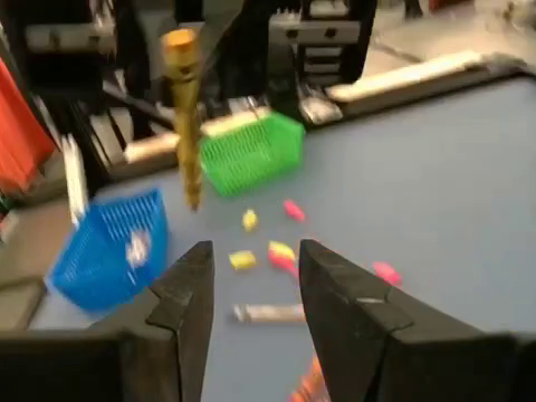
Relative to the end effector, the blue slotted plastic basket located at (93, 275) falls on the left.
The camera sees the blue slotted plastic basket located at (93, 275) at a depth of 355 mm.
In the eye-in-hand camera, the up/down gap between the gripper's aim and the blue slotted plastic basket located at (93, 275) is 138 mm down.
